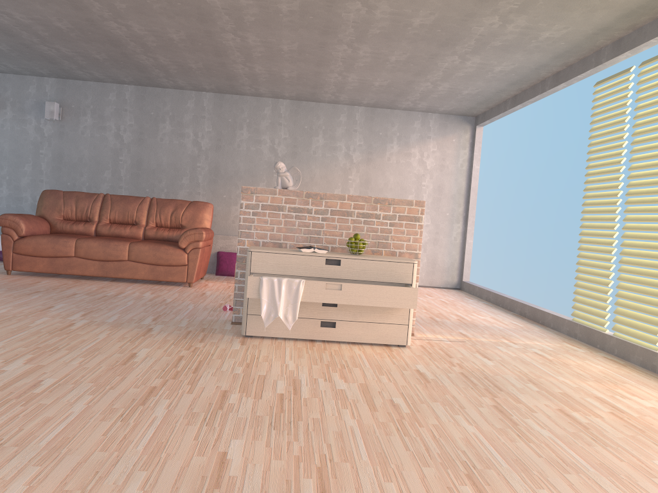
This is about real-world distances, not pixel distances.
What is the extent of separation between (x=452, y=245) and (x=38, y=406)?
6.57m

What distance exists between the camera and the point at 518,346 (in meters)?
4.33

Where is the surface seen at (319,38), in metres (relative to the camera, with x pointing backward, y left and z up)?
(-5.13, 0.08, 1.87)

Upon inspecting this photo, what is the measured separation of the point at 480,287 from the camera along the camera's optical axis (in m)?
7.34

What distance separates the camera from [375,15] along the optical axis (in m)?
4.45

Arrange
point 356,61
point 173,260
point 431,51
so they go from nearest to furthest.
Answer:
point 431,51, point 356,61, point 173,260

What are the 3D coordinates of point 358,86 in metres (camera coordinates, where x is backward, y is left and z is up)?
(-6.83, -0.35, 1.91)

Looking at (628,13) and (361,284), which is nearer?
(361,284)

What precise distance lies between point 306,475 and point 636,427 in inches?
66.6

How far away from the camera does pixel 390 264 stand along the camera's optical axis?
12.9 feet

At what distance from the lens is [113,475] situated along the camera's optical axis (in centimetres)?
178

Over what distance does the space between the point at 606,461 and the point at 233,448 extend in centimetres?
143

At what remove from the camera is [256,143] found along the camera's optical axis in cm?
789

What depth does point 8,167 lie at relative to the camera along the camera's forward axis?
7.69 meters

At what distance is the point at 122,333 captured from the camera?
12.3ft

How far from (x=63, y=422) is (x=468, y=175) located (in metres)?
6.86

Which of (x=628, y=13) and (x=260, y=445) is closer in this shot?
(x=260, y=445)

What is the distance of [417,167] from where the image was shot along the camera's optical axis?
317 inches

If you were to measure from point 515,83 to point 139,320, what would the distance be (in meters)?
4.52

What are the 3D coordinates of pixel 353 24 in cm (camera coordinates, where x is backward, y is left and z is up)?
(-469, -20, 183)

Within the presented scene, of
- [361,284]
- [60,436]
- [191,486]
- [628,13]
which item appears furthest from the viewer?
[628,13]

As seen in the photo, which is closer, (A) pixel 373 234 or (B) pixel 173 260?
(A) pixel 373 234

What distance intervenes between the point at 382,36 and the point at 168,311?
2.96 m
